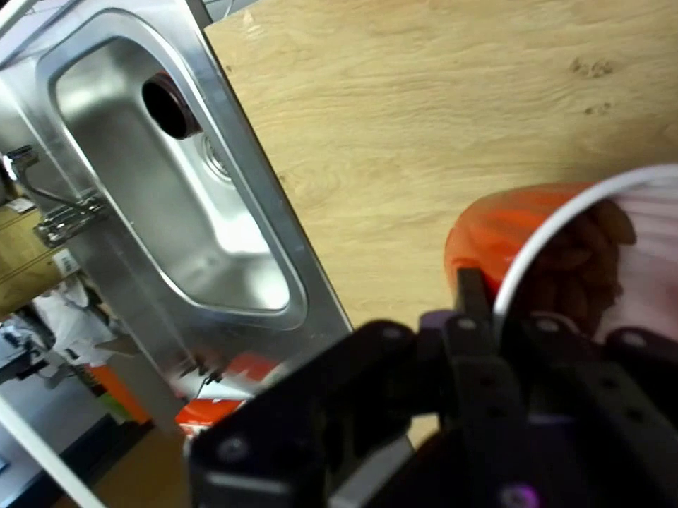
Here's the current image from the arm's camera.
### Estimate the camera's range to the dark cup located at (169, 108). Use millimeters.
749 millimeters

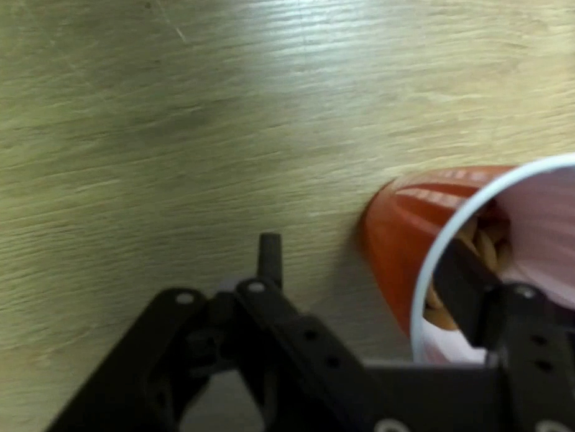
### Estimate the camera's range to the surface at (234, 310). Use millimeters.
120 millimeters

